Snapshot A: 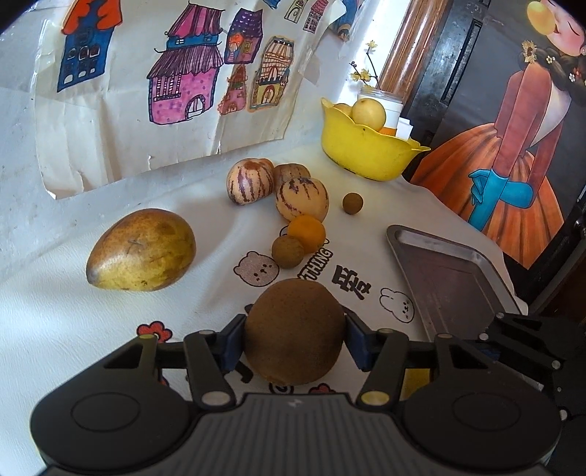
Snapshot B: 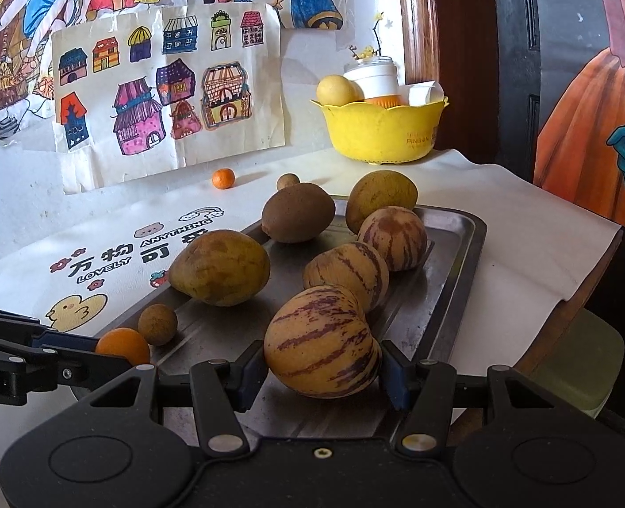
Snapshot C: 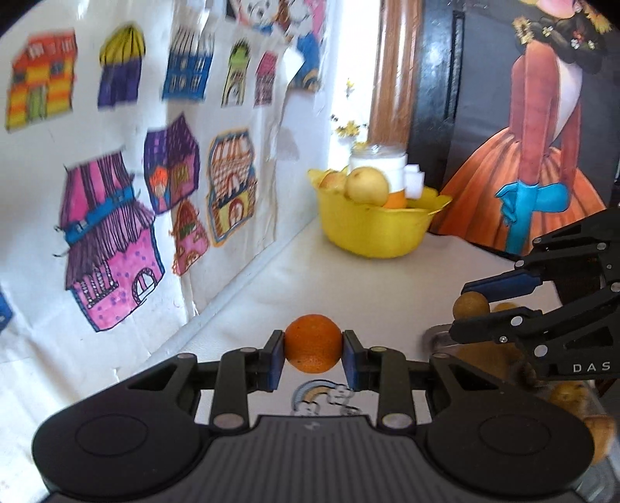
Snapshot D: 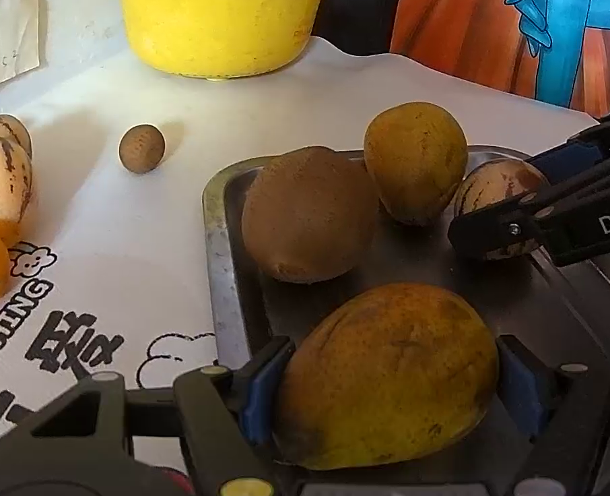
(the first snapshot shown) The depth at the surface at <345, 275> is 9.7 inches.
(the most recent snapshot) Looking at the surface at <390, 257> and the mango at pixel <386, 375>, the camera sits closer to the mango at pixel <386, 375>.
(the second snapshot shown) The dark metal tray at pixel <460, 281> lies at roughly 7.6 inches from the camera.
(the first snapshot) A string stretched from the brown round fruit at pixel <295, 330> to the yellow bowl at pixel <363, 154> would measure 14.6 inches.
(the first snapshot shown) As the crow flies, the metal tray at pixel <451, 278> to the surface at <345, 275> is 6.3 inches.
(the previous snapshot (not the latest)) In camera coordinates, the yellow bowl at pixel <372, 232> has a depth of 14.6 inches.
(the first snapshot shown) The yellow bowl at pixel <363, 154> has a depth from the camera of 16.3 inches.
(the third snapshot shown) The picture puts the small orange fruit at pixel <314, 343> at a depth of 5.3 inches.
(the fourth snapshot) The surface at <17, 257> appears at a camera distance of 8.3 inches.
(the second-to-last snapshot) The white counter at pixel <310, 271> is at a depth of 15.0 inches.
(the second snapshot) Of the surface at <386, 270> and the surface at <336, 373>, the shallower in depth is the surface at <336, 373>.
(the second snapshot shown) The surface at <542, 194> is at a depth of 14.2 inches.
